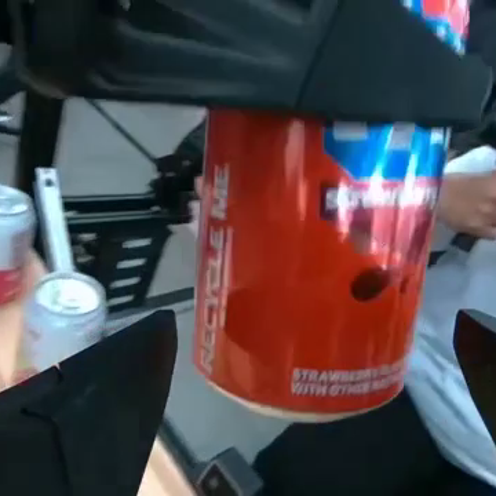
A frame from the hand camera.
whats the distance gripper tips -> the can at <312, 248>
approximately 2.1 cm

